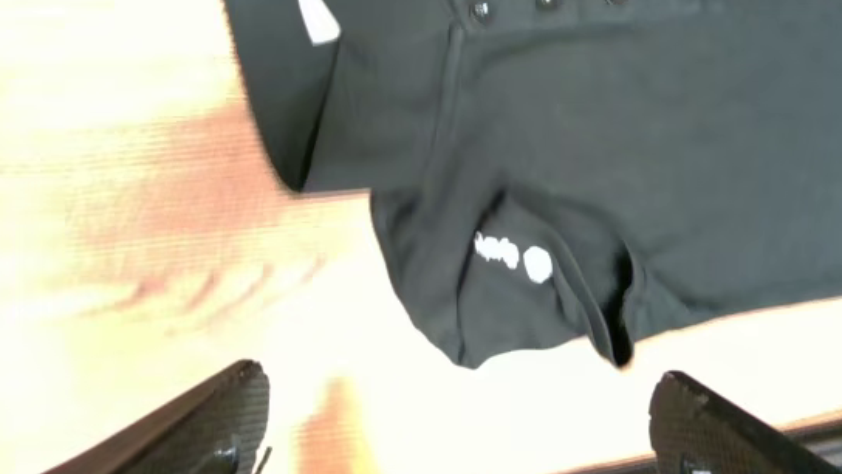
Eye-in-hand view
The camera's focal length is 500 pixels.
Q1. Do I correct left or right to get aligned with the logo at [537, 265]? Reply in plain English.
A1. Horizontally, the logo at [537, 265] is offset from the gripper to the right.

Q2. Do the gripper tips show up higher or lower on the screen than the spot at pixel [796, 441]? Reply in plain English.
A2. The gripper tips are higher in the image.

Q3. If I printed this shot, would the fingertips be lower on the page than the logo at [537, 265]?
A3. Yes.

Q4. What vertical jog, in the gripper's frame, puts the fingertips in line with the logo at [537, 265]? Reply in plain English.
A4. In gripper coordinates, the vertical correction needed to align with the logo at [537, 265] is 103 mm down.

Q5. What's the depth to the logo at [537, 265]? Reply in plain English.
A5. Measured from the camera, the logo at [537, 265] is 326 mm away.

